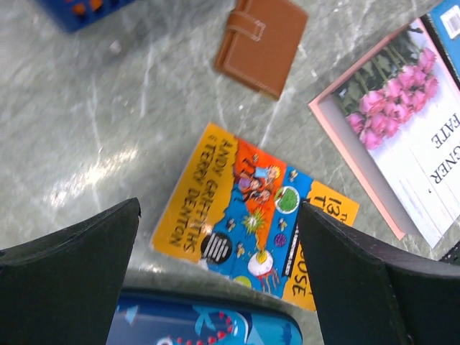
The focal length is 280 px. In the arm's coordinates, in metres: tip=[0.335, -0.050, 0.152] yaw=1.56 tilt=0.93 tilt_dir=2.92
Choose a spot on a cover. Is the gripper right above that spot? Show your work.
Cover: at (227, 222)
Going straight down, the gripper lands at: (188, 195)
Error right in the picture ≈ 0.037 m
Error up in the picture ≈ -0.026 m
Picture right, in the arm's axes = (cos(yaw), sin(yaw)) = (cos(1.56), sin(1.56)) = (0.011, 1.000)
Picture up, in the arm's axes = (-sin(yaw), cos(yaw)) = (-1.000, 0.011)
Move = error right × picture right + error up × picture up = 0.037 × (0.011, 1.000) + (-0.026) × (-1.000, 0.011) = (0.026, 0.037) m
Target = tip + move = (0.335, -0.050) + (0.026, 0.037) = (0.361, -0.013) m
Distance to move = √(0.026² + 0.037²) = 0.045 m
Lined up (within 0.02 m)? 0.045 ≥ 0.02, so no
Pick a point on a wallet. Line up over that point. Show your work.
Wallet: at (264, 29)
Going straight down, the gripper lands at: (188, 195)
Error right in the picture ≈ 0.075 m
Error up in the picture ≈ 0.172 m
Picture right, in the arm's axes = (cos(yaw), sin(yaw)) = (cos(1.56), sin(1.56)) = (0.011, 1.000)
Picture up, in the arm's axes = (-sin(yaw), cos(yaw)) = (-1.000, 0.011)
Move = error right × picture right + error up × picture up = 0.075 × (0.011, 1.000) + 0.172 × (-1.000, 0.011) = (-0.171, 0.077) m
Target = tip + move = (0.335, -0.050) + (-0.171, 0.077) = (0.164, 0.027) m
Distance to move = √((-0.171)² + 0.077²) = 0.188 m
Already lined up (within 0.02 m)? 0.188 ≥ 0.02, so no
